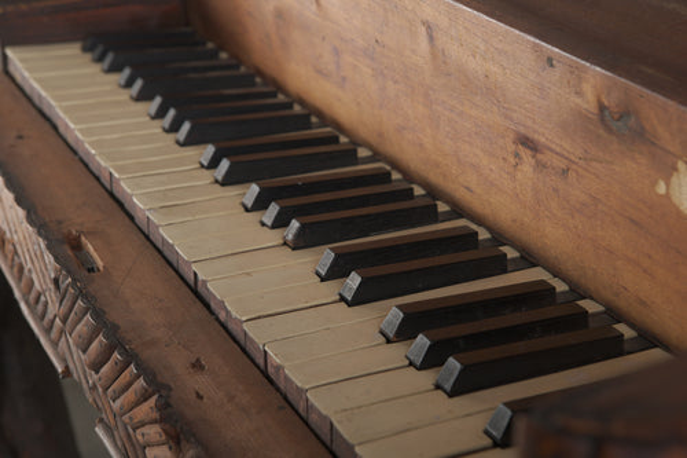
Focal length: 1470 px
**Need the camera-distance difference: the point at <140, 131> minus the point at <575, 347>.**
9.6 inches

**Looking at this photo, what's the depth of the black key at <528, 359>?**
23.4 inches

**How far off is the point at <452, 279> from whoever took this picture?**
26.1 inches

